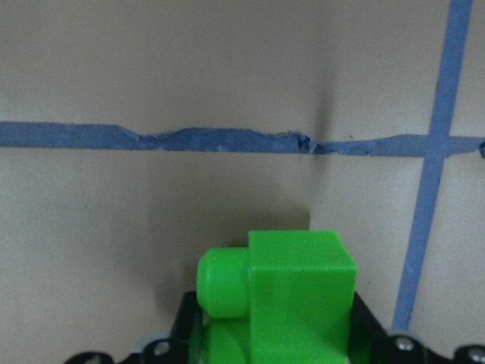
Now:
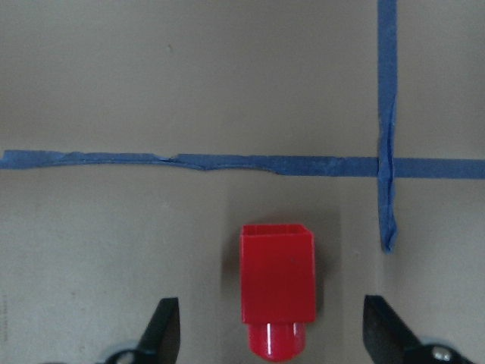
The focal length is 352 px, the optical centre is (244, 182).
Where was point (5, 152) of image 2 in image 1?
out of view
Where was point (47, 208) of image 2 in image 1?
out of view
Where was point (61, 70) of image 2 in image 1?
out of view
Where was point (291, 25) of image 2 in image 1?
out of view
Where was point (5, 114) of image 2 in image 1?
out of view
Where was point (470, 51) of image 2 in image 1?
out of view
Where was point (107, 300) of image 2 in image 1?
out of view
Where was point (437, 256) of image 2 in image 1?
out of view
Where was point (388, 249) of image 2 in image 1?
out of view
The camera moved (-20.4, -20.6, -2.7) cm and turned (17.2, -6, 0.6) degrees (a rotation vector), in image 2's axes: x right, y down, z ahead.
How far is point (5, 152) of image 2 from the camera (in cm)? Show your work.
In image 1: out of view, so can't triangulate
Depth by eye ≈ 18.2 cm
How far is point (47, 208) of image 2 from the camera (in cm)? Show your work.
In image 1: out of view, so can't triangulate
Depth by eye ≈ 18.1 cm
